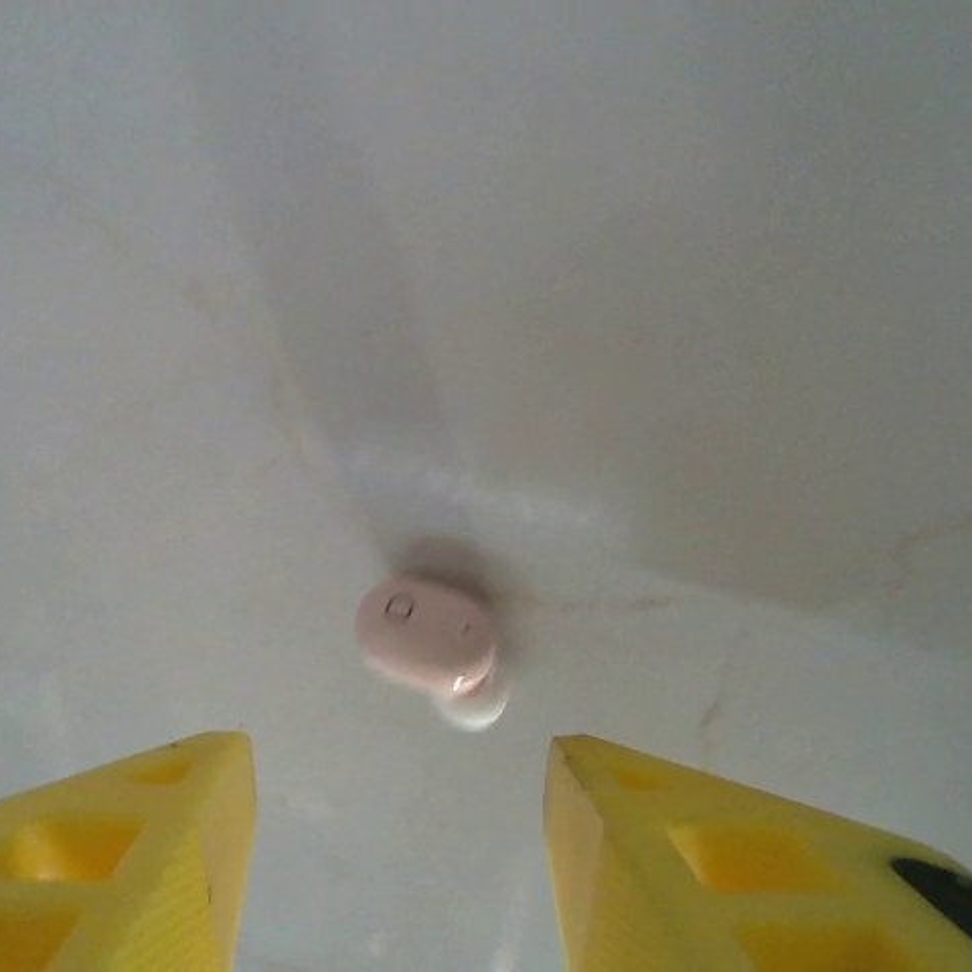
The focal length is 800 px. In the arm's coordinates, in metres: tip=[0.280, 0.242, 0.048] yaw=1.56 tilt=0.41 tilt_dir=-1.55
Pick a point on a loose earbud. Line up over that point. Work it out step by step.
Loose earbud: pixel (430, 632)
Where the gripper would land: (468, 648)
Offset right in the image ≈ -0.006 m
Offset up in the image ≈ 0.000 m
Image right, in the arm's axes = (cos(yaw), sin(yaw)) = (cos(1.56), sin(1.56)) = (0.011, 1.000)
Image up, in the arm's axes = (-sin(yaw), cos(yaw)) = (-1.000, 0.011)
Move = offset right * image right + offset up * image up = -0.006 * (0.011, 1.000) + 0.000 * (-1.000, 0.011) = (0.000, -0.006) m
Goal = tip + move = (0.280, 0.242) + (0.000, -0.006) = (0.280, 0.236) m
Distance to move = sqrt(0.000^2 + (-0.006)^2) = 0.006 m
Lined up before the move (within 0.02 m)? 0.006 < 0.02, so yes
